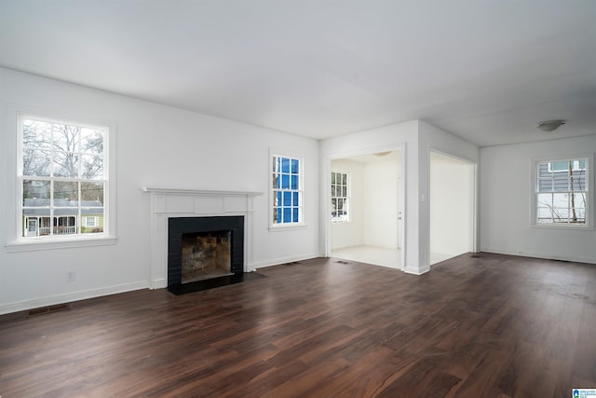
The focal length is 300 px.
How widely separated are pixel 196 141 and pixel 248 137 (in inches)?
40.9

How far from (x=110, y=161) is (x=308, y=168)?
3.85 metres

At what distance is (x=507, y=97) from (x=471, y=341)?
3307 millimetres

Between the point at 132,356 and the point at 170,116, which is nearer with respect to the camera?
the point at 132,356

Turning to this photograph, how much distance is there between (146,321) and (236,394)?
1687 mm

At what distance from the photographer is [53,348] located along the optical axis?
256cm

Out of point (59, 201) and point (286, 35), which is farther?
point (59, 201)

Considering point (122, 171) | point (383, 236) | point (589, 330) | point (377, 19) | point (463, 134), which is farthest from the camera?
point (383, 236)

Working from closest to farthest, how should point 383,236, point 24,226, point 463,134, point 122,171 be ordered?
1. point 24,226
2. point 122,171
3. point 463,134
4. point 383,236

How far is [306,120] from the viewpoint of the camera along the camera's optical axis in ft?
17.3

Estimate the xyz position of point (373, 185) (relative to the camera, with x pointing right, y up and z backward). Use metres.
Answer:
(2.25, 0.39, -8.83)

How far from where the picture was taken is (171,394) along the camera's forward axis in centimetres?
194

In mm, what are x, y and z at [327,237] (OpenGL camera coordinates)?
(670, -872, -6801)

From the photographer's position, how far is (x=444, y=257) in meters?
6.91

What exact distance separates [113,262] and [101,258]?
0.51ft

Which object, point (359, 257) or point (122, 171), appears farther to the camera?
point (359, 257)

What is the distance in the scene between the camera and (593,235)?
6262mm

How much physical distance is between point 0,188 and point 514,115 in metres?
7.19

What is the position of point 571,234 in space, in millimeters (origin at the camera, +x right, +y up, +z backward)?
(5979, -774, -6512)

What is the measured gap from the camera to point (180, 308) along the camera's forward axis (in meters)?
3.53

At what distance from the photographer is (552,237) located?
265 inches

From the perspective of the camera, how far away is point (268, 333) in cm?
286

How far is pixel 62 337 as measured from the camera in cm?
275
